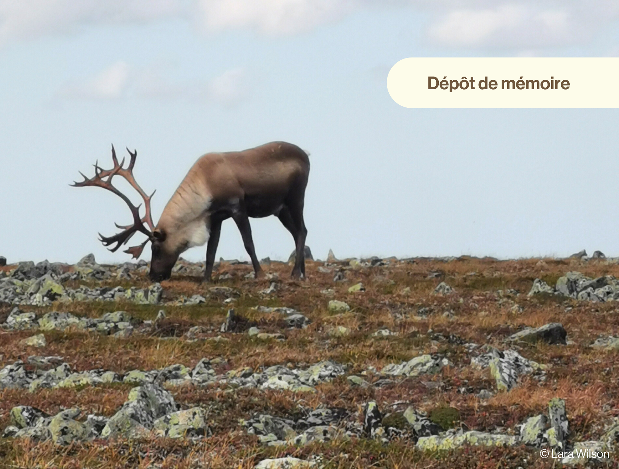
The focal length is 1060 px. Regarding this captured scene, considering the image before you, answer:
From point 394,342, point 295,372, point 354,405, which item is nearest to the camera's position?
point 354,405

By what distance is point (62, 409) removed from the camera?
11.2 m

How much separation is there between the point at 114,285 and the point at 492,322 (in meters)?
10.1

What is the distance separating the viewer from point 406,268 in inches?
1193

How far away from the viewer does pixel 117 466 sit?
8.46m

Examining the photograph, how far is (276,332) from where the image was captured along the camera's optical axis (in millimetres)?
17578

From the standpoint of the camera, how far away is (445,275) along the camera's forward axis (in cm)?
2786

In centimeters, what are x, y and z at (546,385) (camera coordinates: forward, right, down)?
(1280, 285, 181)

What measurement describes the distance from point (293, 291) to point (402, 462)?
48.7ft

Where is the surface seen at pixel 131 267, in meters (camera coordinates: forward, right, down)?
(32.66, -5.46, 1.00)

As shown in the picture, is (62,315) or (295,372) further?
(62,315)

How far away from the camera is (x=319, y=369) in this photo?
13.6 metres

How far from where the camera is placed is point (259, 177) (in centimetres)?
2616

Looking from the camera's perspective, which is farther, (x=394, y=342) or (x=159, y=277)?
(x=159, y=277)

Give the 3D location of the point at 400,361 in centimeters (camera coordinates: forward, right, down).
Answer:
(1504, 128, 179)

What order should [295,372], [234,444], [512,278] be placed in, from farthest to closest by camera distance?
[512,278], [295,372], [234,444]

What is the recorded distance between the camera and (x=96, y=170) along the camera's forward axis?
90.1 feet

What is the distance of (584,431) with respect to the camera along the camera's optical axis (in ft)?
33.3

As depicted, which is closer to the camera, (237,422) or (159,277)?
(237,422)

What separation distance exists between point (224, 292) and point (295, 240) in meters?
5.20

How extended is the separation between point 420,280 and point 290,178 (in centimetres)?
413

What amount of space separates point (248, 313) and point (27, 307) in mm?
4386

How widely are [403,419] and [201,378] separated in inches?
153
